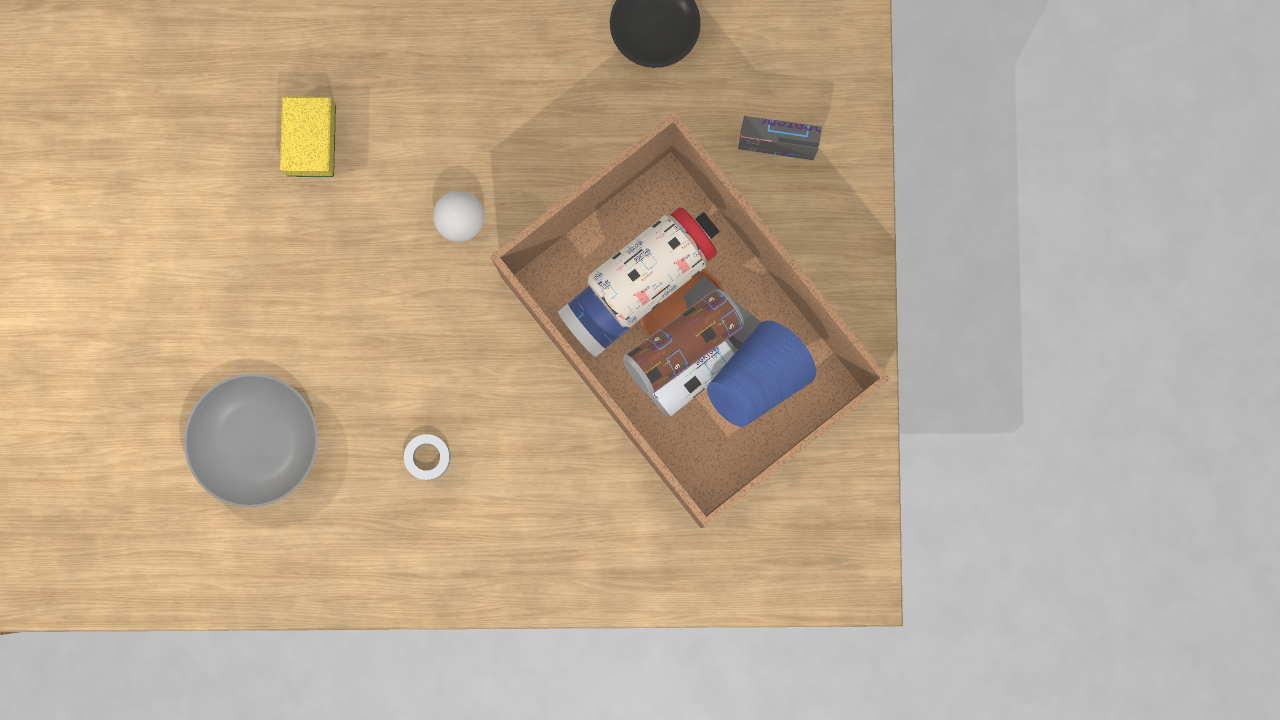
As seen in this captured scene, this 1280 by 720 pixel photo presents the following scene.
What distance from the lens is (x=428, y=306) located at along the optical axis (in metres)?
2.33

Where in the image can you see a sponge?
[307,136]

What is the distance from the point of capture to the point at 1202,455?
3.10m

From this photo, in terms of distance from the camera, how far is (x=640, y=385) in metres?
2.16

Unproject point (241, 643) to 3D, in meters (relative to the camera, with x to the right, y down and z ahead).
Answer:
(-0.626, 0.445, 3.077)

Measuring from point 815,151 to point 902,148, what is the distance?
2.922ft

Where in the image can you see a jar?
(652,267)

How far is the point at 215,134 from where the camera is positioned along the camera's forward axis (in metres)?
2.35

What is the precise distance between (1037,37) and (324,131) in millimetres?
1352

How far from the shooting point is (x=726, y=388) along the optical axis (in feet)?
7.05

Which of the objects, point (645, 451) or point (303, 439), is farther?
point (303, 439)

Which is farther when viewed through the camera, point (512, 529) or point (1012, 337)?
point (1012, 337)

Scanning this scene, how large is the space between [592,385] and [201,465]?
0.49 m

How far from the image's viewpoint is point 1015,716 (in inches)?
120.62

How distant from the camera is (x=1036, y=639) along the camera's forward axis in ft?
10.09

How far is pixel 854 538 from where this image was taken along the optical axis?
2.30 meters

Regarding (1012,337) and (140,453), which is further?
(1012,337)

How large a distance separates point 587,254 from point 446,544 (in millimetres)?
381

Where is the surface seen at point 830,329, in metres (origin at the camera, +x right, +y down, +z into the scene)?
(0.216, -0.035, 2.216)
